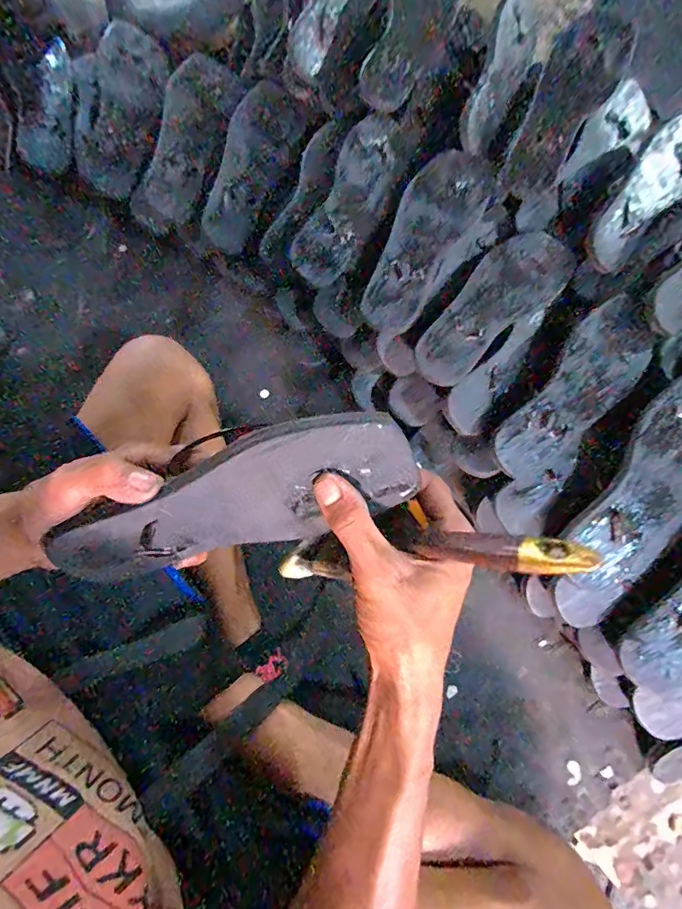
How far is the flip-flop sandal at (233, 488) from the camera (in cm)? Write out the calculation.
Edge pixels: (44, 545), (412, 453)
Physical size ≈ 23.9 cm
Apparent size = √((412 − 44)² + (545 − 453)²) = 379 px
Focal length ≈ 470 px
Depth = focal length × physical size ÷ apparent size = 470 × 23.9 ÷ 379 = 29.6 cm
